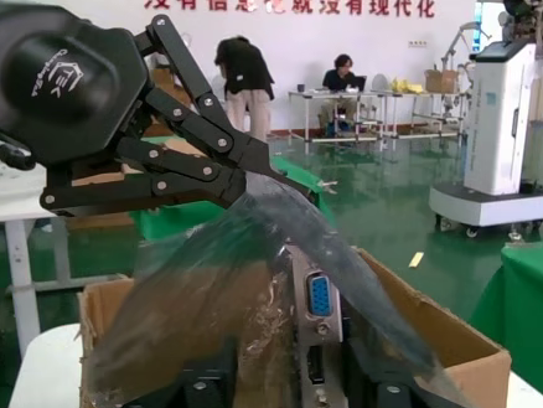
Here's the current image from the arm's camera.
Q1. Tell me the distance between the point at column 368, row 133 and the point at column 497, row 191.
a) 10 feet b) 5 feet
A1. a

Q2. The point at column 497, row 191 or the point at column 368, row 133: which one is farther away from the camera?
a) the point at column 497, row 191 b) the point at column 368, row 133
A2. b

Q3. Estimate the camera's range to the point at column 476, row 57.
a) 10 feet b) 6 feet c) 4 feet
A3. a

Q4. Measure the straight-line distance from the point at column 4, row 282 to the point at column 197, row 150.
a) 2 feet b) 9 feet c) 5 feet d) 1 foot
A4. b

